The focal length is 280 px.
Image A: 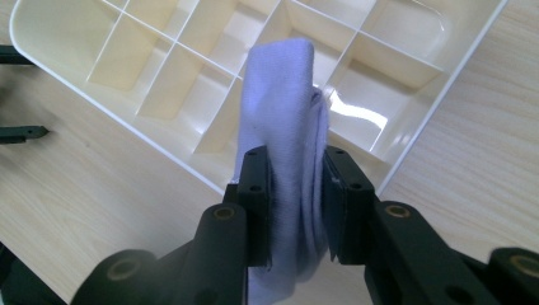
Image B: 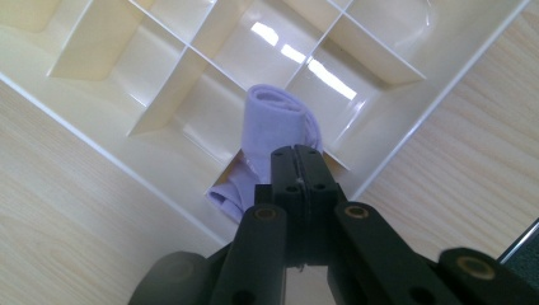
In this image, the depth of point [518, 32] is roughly 7.4 inches.
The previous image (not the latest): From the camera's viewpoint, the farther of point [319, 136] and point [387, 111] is point [387, 111].
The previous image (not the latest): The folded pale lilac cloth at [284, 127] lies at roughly 3.8 inches from the camera.
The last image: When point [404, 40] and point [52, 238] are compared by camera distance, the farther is point [52, 238].
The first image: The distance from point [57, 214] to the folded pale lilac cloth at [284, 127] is 12.1 inches.
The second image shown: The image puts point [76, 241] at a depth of 9.0 inches.
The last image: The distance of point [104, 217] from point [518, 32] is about 13.1 inches.
